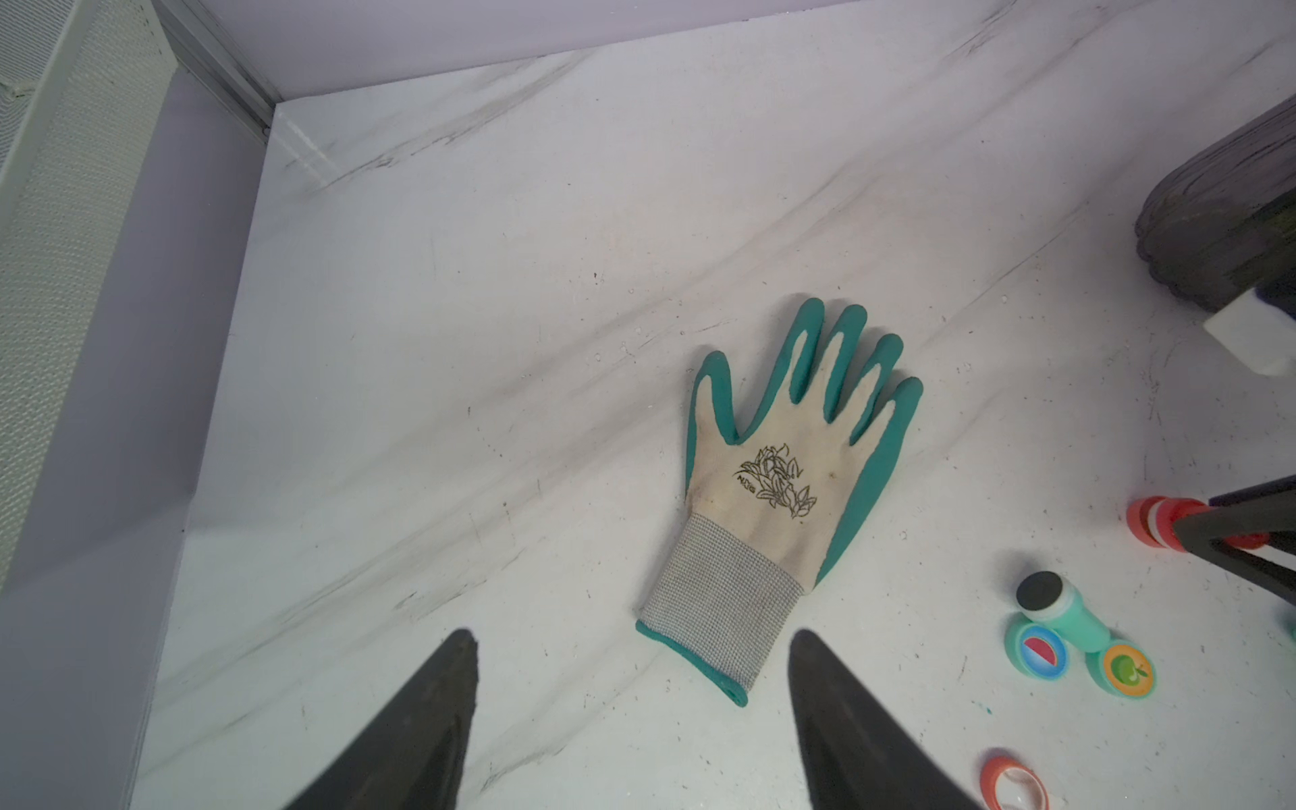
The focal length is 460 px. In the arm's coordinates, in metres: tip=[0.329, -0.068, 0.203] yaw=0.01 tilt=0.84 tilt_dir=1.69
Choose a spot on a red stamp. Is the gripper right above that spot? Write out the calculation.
Red stamp: at (1155, 522)
Going straight down, the gripper lands at: (673, 612)
Offset right in the image ≈ 0.261 m
Offset up in the image ≈ 0.042 m
Image right, in the arm's axes = (cos(yaw), sin(yaw)) = (cos(0.01), sin(0.01)) = (1.000, 0.010)
Image up, in the arm's axes = (-sin(yaw), cos(yaw)) = (-0.010, 1.000)
Move = offset right * image right + offset up * image up = 0.261 * (1.000, 0.010) + 0.042 * (-0.010, 1.000) = (0.261, 0.045) m
New position = tip + move = (0.329, -0.068) + (0.261, 0.045) = (0.590, -0.023) m
Distance to move = sqrt(0.261^2 + 0.045^2) = 0.265 m
Lined up (within 0.02 m)? 0.265 >= 0.02, so no
